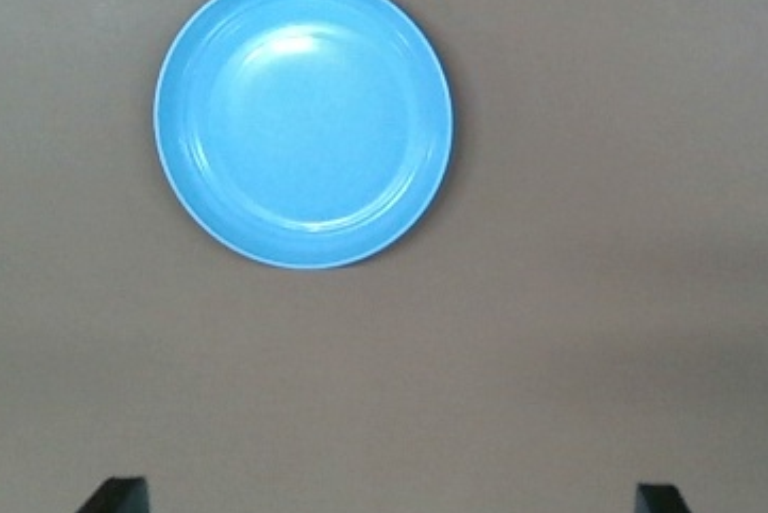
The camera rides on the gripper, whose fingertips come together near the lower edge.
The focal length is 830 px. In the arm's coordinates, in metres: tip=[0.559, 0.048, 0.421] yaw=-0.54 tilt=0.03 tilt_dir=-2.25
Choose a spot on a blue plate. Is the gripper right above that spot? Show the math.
Blue plate: at (303, 122)
Going straight down, the gripper lands at: (435, 202)
Gap right in the picture ≈ -0.089 m
Gap up in the picture ≈ 0.057 m
Picture right, in the arm's axes = (cos(yaw), sin(yaw)) = (cos(-0.54), sin(-0.54)) = (0.858, -0.514)
Picture up, in the arm's axes = (-sin(yaw), cos(yaw)) = (0.514, 0.858)
Move = gap right × picture right + gap up × picture up = -0.089 × (0.858, -0.514) + 0.057 × (0.514, 0.858) = (-0.047, 0.095) m
New position = tip + move = (0.559, 0.048) + (-0.047, 0.095) = (0.512, 0.143) m
Length of the move = √((-0.047)² + 0.095²) = 0.106 m
Lined up (within 0.02 m)? 0.106 ≥ 0.02, so no
